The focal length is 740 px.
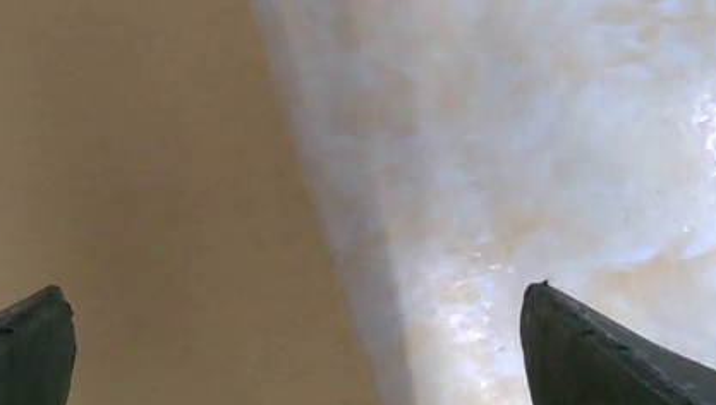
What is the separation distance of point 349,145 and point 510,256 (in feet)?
0.230

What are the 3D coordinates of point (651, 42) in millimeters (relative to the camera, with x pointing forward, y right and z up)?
(242, 94, 52)

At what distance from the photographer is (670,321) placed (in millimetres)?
250

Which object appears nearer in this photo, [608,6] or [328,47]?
[608,6]

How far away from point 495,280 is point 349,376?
0.215 feet

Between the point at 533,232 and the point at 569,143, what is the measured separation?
3.3 cm

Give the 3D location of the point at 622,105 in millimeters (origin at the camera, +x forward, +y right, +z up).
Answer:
(247, 86, 32)

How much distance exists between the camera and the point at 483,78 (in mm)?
258

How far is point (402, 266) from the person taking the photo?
0.274 metres

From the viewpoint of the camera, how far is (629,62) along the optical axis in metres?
0.245

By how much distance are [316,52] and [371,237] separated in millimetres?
71

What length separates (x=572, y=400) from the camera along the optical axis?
4.78 inches

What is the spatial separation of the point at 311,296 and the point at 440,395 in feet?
0.196

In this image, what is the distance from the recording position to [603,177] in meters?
0.251

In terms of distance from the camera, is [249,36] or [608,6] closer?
[608,6]

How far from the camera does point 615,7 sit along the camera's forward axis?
24.4 centimetres

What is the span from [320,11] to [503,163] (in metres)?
0.087

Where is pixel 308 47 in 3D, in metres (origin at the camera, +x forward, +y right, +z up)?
(0.275, -0.019, 0.058)

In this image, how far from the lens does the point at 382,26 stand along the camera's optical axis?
26.6 centimetres

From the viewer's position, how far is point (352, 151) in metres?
0.274
